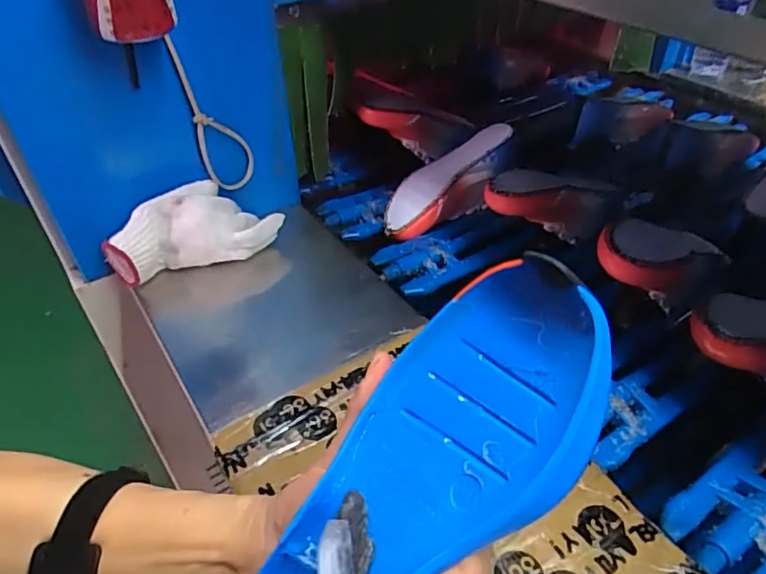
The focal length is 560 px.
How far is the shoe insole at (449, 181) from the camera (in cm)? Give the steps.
Edges: (384, 213), (514, 132)
Physical size ≈ 21.0 cm
Size in pixels = √((514 − 384)² + (213 − 132)²) = 153 px
Depth = focal length × physical size / size in pixels = 560 × 21.0 / 153 = 76.9 cm
